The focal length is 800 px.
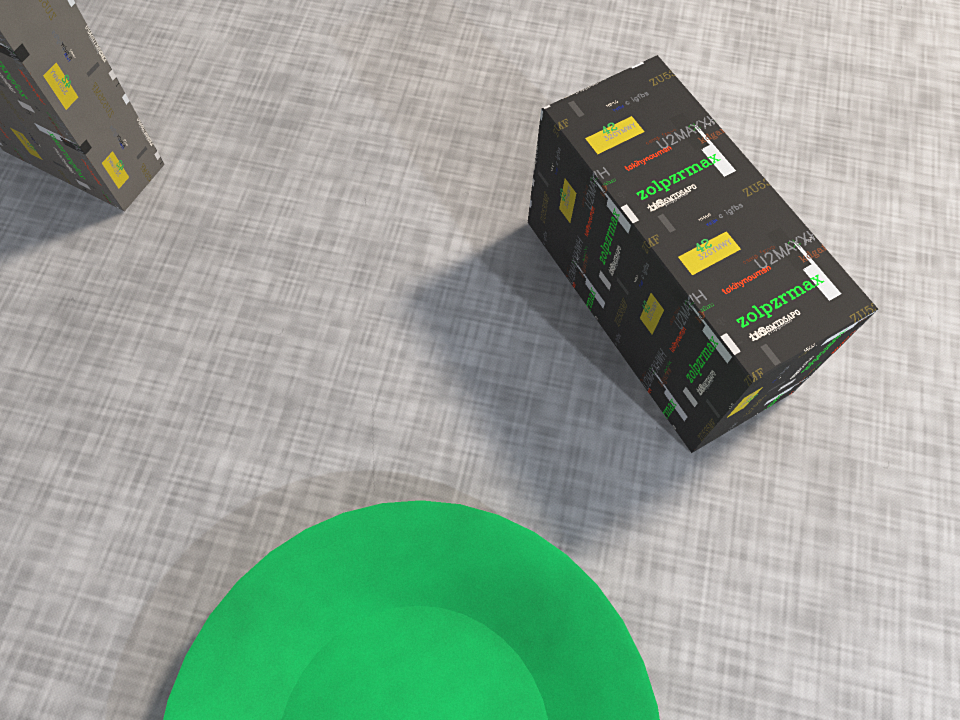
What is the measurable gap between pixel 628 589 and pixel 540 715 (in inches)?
2.70

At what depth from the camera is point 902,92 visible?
1.623ft

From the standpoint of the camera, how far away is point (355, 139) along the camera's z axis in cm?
47.5

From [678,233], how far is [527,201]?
0.137m

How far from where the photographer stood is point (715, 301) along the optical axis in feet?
1.073

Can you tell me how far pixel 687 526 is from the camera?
38.6 centimetres

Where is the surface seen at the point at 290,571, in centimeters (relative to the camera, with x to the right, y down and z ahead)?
(-8.4, 9.4, 35.7)

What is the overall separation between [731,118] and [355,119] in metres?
0.226

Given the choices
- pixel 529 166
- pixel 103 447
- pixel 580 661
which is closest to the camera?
pixel 580 661

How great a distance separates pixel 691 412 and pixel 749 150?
0.188 m

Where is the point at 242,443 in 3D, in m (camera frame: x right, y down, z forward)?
(-0.118, 0.041, 0.399)

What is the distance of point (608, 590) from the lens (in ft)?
1.224

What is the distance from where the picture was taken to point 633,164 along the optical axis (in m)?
0.354

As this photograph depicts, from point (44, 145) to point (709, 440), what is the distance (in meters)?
0.376

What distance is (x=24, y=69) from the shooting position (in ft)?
1.158

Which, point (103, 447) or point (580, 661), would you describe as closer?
point (580, 661)

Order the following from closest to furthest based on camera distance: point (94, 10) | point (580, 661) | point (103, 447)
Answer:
point (580, 661) < point (103, 447) < point (94, 10)

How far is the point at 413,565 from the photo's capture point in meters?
0.366

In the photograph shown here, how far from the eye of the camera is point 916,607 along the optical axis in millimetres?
372

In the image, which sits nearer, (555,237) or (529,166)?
(555,237)

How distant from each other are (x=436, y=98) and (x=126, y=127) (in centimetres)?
17.6

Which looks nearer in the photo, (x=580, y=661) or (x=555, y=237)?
(x=580, y=661)

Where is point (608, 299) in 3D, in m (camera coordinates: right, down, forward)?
(0.064, -0.030, 0.401)
